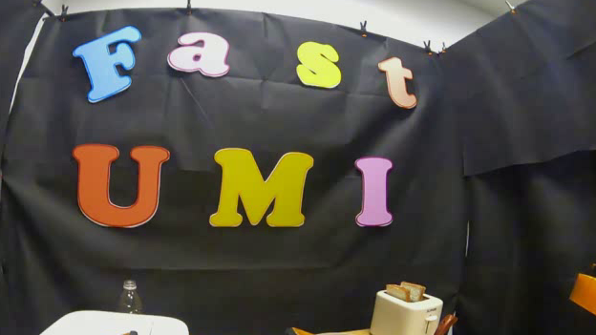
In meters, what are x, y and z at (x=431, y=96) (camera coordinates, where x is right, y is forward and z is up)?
(0.582, 1.190, 0.347)

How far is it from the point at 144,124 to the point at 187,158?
190mm

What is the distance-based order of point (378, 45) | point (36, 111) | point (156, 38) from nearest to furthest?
1. point (36, 111)
2. point (156, 38)
3. point (378, 45)

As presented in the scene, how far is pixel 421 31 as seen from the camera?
1384mm

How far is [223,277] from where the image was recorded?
869 millimetres

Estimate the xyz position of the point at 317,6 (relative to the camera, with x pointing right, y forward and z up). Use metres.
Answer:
(0.144, 1.253, 0.856)

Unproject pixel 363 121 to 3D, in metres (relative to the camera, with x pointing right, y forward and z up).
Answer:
(0.243, 1.087, 0.190)

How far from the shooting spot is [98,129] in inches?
31.70

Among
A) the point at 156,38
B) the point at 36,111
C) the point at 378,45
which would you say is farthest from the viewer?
the point at 378,45

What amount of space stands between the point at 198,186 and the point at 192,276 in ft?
1.046

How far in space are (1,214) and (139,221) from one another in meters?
0.479

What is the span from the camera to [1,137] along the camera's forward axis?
2.009ft

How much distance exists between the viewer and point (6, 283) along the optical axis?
555 millimetres

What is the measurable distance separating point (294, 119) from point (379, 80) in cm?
43.1

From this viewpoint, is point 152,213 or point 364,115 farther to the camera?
point 364,115

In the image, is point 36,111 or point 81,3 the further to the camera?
point 81,3

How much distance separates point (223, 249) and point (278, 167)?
0.341 meters

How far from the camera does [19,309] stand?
56.8 centimetres

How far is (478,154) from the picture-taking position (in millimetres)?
1077

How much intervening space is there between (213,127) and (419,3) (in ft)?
5.803

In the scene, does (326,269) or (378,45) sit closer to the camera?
(326,269)

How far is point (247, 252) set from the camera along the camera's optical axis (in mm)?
910

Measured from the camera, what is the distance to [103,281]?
0.718 metres
